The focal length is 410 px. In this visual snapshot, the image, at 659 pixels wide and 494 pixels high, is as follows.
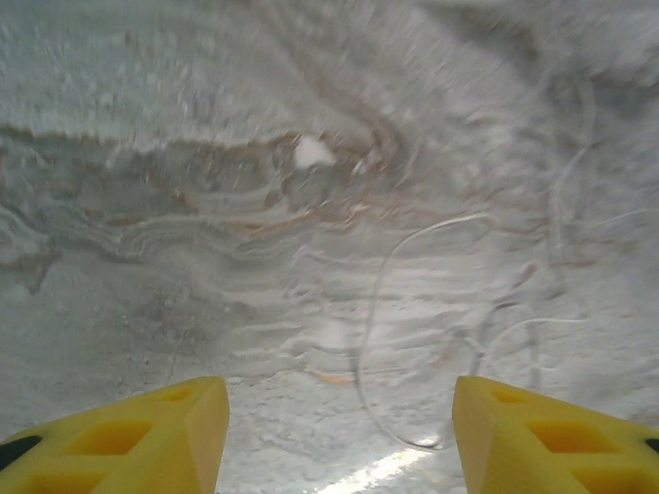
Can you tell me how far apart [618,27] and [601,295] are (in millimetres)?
237

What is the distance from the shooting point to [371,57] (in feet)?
0.769

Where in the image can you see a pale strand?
(362, 350)

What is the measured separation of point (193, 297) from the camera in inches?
6.83

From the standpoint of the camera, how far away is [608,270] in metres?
0.273

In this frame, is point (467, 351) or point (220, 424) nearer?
point (220, 424)

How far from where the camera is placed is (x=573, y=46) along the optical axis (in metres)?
0.308

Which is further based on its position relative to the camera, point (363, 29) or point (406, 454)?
point (363, 29)

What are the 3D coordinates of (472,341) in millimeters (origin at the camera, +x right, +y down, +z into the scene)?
(76, 51, 221)

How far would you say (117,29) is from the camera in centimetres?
18.4

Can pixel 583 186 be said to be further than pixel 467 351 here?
Yes

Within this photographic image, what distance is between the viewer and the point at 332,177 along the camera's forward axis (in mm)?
209

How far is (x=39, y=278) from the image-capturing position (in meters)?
0.154

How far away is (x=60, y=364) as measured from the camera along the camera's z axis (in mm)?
152

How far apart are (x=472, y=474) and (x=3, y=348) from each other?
16.3 cm

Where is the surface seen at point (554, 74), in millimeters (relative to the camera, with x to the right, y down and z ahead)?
(161, -127, 293)

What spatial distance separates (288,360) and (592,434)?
5.28 inches

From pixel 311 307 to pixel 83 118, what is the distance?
0.129 m
